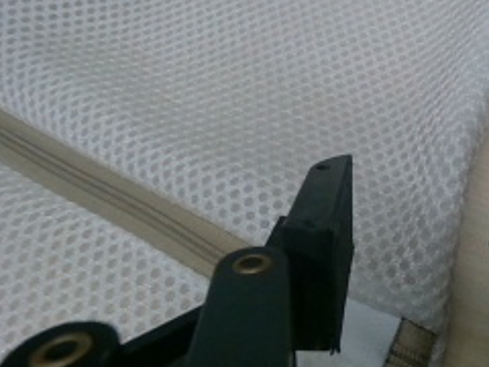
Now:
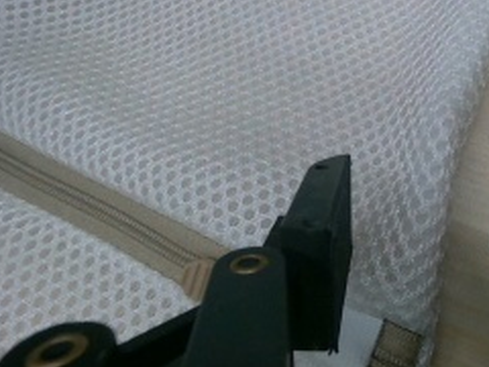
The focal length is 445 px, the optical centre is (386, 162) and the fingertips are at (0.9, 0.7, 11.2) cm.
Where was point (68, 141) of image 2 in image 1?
[97, 138]
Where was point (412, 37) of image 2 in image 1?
[429, 63]
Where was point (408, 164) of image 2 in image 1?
[426, 178]
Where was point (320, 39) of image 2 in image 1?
[343, 60]
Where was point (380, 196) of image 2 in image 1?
[400, 206]
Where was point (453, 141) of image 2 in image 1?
[467, 159]
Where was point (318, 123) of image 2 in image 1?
[341, 136]
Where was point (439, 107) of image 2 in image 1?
[455, 127]
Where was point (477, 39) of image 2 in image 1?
out of view
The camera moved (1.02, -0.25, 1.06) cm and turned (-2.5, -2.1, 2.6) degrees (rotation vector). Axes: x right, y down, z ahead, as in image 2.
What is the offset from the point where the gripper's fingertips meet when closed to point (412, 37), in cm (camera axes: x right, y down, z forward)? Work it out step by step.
Same point in image 1: (429, 63)
Lens distortion: small
Without the rotation = (429, 63) rotated by (2.5, 2.1, -2.6) degrees = (441, 40)
Parallax in x = 441 − 412 = 29 px
Pixels from centre = 441 − 386 = 55 px
Depth = (focal length × move right − pixels from centre × move ahead) / parallax = (445 × 1.02 − 55 × 1.06) / 29 = (453.9 − 58.3) / 29 = 395.6 / 29 = 13.6 cm
Right of the camera = (x − centre x) × depth / focal length = (412 − 386) × 13.6 / 445 = 0.8 cm
Down from the camera = (y − centre y) × depth / focal length = (37 − 162) × 13.6 / 445 = -3.8 cm
Offset = (right, down, depth) − fingertips = (0.8, -3.8, 13.6) − (0.9, 0.7, 11.2) = (-0.1, -4.5, 2.4) cm
Between the fingers? no
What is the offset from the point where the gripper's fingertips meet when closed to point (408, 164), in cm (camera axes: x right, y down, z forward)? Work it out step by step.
Same point in image 1: (426, 178)
Lens distortion: small
Without the rotation = (426, 178) rotated by (2.5, 2.1, -2.6) degrees = (443, 156)
Parallax in x = 443 − 408 = 35 px
Pixels from centre = 443 − 386 = 57 px
Depth = (focal length × move right − pixels from centre × move ahead) / parallax = (445 × 1.02 − 57 × 1.06) / 35 = (453.9 − 60.42) / 35 = 393.48 / 35 = 11.2 cm
Right of the camera = (x − centre x) × depth / focal length = (408 − 386) × 11.2 / 445 = 0.6 cm
Down from the camera = (y − centre y) × depth / focal length = (164 − 162) × 11.2 / 445 = 0.1 cm
Offset = (right, down, depth) − fingertips = (0.6, 0.1, 11.2) − (0.9, 0.7, 11.2) = (-0.3, -0.6, 0.0) cm
Between the fingers? yes
